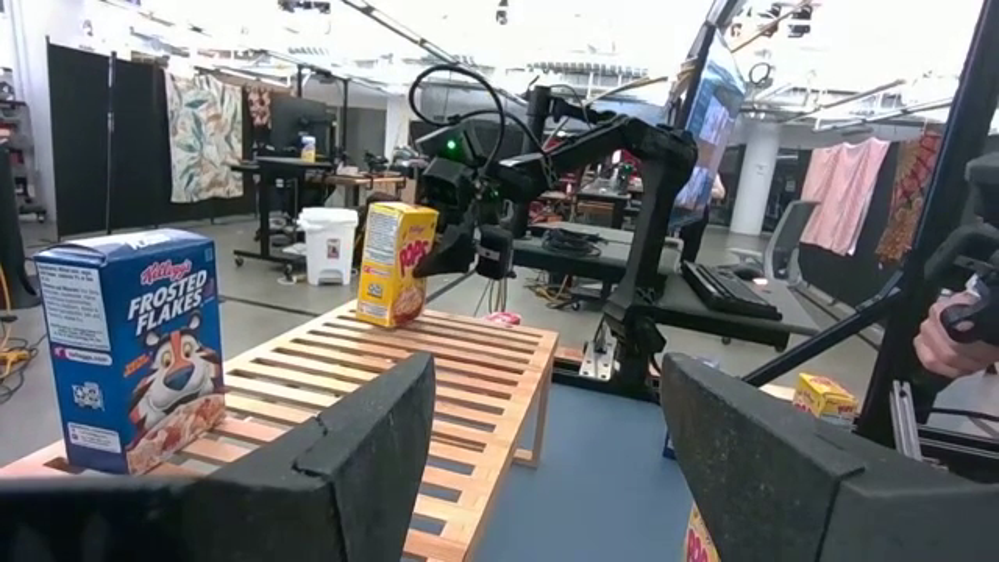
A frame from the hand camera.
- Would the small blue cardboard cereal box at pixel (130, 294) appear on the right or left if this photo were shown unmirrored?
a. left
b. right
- a
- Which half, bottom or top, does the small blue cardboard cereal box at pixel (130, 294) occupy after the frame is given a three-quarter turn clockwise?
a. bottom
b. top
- a
